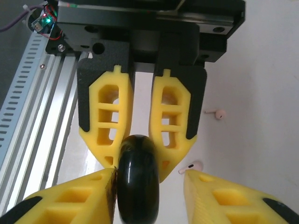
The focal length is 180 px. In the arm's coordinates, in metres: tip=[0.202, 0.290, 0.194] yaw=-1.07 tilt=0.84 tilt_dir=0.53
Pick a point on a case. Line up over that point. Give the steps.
Case: at (136, 182)
Where the gripper would land: (151, 177)
Gap right in the picture ≈ -0.006 m
Gap up in the picture ≈ -0.004 m
Picture right, in the arm's axes = (cos(yaw), sin(yaw)) = (cos(-1.07), sin(-1.07)) = (0.480, -0.877)
Picture up, in the arm's axes = (-sin(yaw), cos(yaw)) = (0.877, 0.480)
Move = gap right × picture right + gap up × picture up = -0.006 × (0.480, -0.877) + (-0.004) × (0.877, 0.480) = (-0.006, 0.003) m
Goal = tip + move = (0.202, 0.290) + (-0.006, 0.003) = (0.196, 0.293) m
Distance to move = √((-0.006)² + 0.003²) = 0.007 m
Lined up before the move (within 0.02 m)? 0.007 < 0.02, so yes
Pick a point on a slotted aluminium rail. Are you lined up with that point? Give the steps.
Slotted aluminium rail: at (32, 93)
Where the gripper would land: (151, 177)
Gap right in the picture ≈ -0.220 m
Gap up in the picture ≈ 0.146 m
Picture right, in the arm's axes = (cos(yaw), sin(yaw)) = (cos(-1.07), sin(-1.07)) = (0.480, -0.877)
Picture up, in the arm's axes = (-sin(yaw), cos(yaw)) = (0.877, 0.480)
Move = gap right × picture right + gap up × picture up = -0.220 × (0.480, -0.877) + 0.146 × (0.877, 0.480) = (0.022, 0.263) m
Goal = tip + move = (0.202, 0.290) + (0.022, 0.263) = (0.224, 0.553) m
Distance to move = √(0.022² + 0.263²) = 0.264 m
Lined up (within 0.02 m)? 0.264 ≥ 0.02, so no
